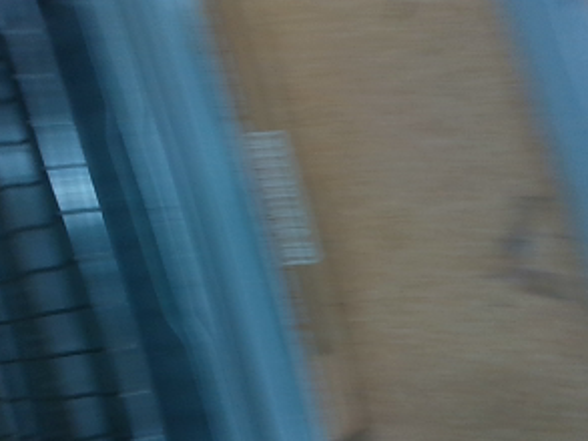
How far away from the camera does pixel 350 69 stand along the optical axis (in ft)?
1.016

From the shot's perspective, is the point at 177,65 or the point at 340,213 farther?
the point at 340,213

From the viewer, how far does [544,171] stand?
264 mm

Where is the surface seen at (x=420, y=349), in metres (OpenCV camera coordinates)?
(0.064, 0.066, 0.309)

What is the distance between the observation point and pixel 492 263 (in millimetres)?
282

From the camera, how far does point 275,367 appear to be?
0.279m

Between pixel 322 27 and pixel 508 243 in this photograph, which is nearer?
pixel 508 243

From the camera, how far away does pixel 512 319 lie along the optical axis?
0.917ft

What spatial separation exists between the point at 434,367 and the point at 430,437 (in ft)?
0.124

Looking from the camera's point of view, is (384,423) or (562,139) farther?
(384,423)

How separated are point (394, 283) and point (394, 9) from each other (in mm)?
134

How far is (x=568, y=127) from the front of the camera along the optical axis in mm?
256

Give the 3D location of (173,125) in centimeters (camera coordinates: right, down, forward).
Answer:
(-5.5, -4.4, 28.6)

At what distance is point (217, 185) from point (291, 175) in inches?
2.62

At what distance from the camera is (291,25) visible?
1.067 ft

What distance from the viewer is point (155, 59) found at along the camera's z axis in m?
0.286

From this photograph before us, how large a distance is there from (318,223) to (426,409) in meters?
0.112

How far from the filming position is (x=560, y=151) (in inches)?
10.20

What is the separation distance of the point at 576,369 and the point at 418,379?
0.077 meters

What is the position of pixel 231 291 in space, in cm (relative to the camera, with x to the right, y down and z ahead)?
(-2.9, 3.3, 28.2)
